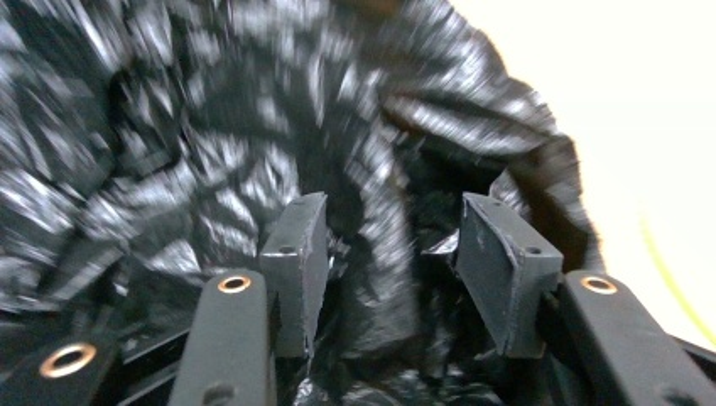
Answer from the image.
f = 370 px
The 3D distance between the spot at pixel (671, 151) and the spot at pixel (532, 242) comes to nineteen centimetres.
The nearer to the camera, of the spot at pixel (596, 198) and the spot at pixel (223, 356), is the spot at pixel (223, 356).
The distance separating the spot at pixel (640, 237) and the spot at pixel (223, 356) is roughly twenty centimetres.
